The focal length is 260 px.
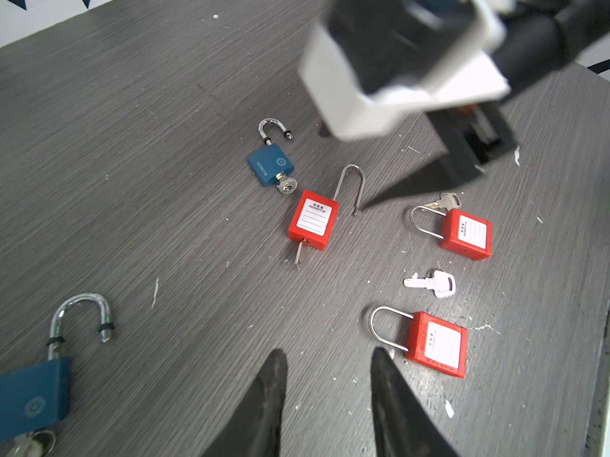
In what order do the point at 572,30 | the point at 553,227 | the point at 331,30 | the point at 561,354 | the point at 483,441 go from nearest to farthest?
the point at 331,30
the point at 572,30
the point at 483,441
the point at 561,354
the point at 553,227

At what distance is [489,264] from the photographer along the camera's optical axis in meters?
0.266

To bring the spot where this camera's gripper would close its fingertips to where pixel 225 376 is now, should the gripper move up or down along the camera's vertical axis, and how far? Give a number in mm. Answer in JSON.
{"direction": "down", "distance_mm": 64}

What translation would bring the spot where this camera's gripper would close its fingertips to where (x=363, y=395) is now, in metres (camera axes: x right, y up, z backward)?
(0.043, -0.085, -0.122)

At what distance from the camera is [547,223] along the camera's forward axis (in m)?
0.288

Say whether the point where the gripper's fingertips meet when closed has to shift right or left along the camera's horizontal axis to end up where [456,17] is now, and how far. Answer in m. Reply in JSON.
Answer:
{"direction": "right", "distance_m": 0.038}

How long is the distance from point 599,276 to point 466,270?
0.168 m

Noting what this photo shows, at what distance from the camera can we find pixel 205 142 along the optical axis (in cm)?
29.5

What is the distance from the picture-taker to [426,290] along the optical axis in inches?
9.91

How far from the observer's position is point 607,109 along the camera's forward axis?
14.63 inches

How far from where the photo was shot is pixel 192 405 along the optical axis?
0.210 m

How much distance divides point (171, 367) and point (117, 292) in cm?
7.7

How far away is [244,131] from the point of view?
30.3 centimetres

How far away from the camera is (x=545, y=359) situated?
23.5 centimetres

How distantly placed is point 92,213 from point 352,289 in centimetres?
25.6

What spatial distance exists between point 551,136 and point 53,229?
1.991 ft

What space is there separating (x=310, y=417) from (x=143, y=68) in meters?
0.401

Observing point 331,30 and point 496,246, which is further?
point 496,246

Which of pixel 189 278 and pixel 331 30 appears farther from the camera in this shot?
pixel 189 278

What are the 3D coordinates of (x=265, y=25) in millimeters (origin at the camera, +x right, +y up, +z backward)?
(-57, 281, -373)

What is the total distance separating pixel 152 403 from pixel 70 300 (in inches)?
3.96

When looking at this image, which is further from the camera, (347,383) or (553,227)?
(553,227)

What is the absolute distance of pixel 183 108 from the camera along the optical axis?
30.9cm

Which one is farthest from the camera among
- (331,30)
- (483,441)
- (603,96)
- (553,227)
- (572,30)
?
(603,96)

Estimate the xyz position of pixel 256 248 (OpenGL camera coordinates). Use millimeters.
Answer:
(-46, -17, -256)

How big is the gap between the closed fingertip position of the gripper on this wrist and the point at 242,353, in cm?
15.0

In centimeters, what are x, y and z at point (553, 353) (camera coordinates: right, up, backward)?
(24.7, -11.7, -23.7)
